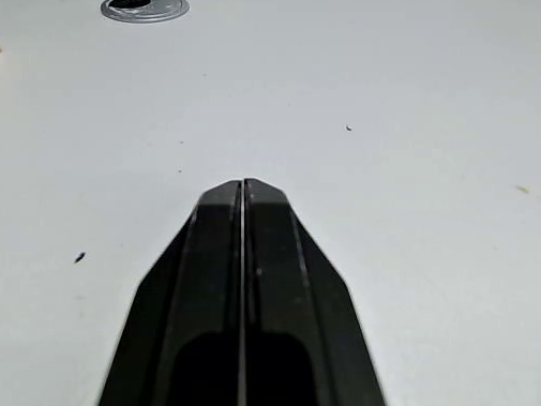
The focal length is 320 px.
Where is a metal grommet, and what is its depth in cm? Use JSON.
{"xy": [144, 6], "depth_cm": 24.5}
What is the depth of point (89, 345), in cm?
8.5
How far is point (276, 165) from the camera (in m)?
0.14
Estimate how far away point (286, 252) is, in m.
0.07
